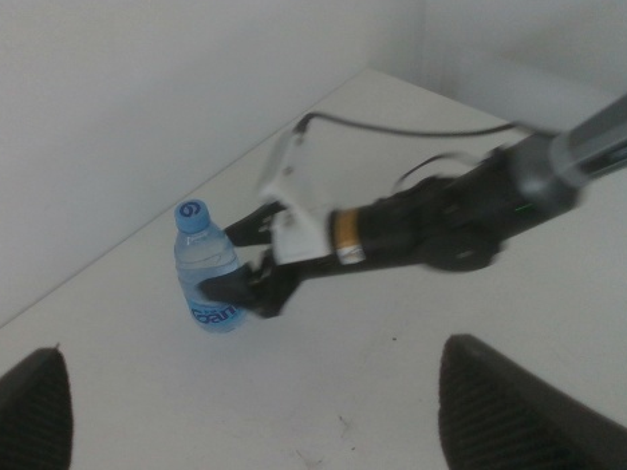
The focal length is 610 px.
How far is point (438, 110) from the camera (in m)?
0.842
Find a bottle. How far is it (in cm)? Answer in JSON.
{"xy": [205, 257], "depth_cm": 56.7}
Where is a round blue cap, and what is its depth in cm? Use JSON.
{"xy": [190, 213], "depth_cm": 55.2}
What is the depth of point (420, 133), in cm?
81.9
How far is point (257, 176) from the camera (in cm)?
84.0
